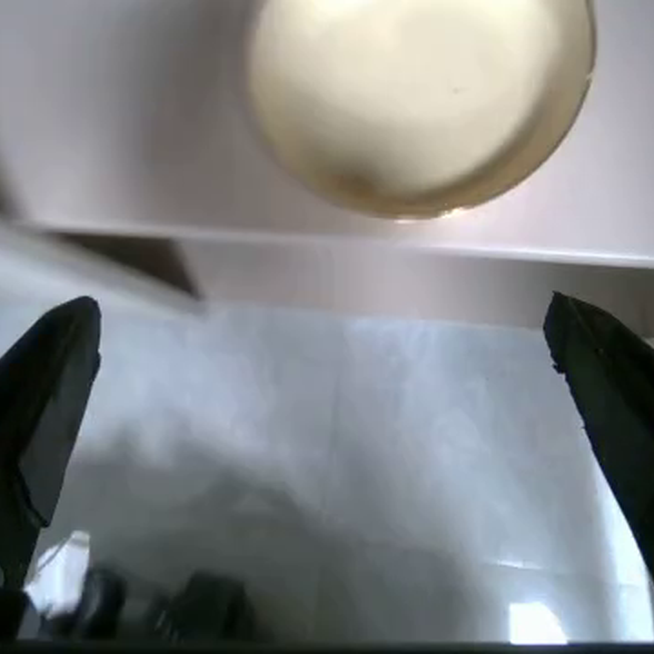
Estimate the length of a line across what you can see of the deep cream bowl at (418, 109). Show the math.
Physical size ≈ 14.6 cm
Edges: (251, 109), (578, 109)
Size in the image = 578 − 251 = 327 px
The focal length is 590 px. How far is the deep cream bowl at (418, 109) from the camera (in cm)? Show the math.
Depth = focal length × physical size ÷ size in the image = 590 × 14.6 ÷ 327 = 26.3 cm
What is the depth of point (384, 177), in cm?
27.7
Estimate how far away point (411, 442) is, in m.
0.631
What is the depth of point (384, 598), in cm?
63.1
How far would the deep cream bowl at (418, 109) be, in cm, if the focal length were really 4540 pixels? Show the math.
Depth = focal length × physical size ÷ size in the image = 4540 × 14.6 ÷ 327 = 202.7 cm
